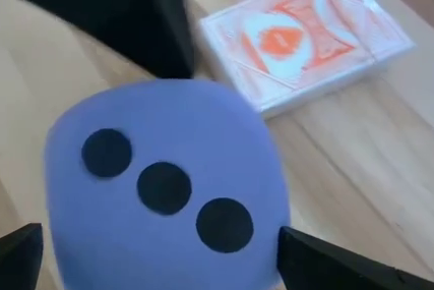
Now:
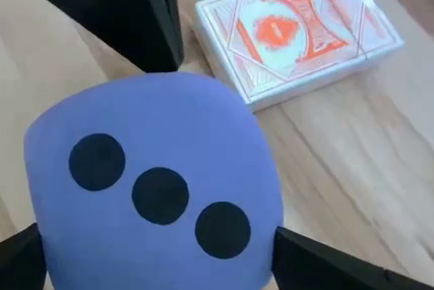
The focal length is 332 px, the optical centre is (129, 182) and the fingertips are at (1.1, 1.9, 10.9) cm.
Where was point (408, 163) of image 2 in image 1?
[431, 165]
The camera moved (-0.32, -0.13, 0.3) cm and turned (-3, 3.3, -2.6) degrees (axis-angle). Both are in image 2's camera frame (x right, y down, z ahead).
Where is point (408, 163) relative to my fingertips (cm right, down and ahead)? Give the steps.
Match in image 1: (431, 165)
Lens distortion: small
With the camera's turn undone = (431, 165) rotated by (3, -3.3, 2.6) degrees = (399, 161)
Parallax in x = 399 − 408 = -9 px, too small to triangulate
Estimated depth ≈ 17.8 cm
Right of the camera ≈ 15.2 cm
Down from the camera ≈ -1.0 cm
Offset = (right, down, depth) − fingertips = (15.2, -1.0, 17.8) − (1.1, 1.9, 10.9) = (14.1, -2.9, 6.9) cm
If I closed now, would that point be between the fingertips? no
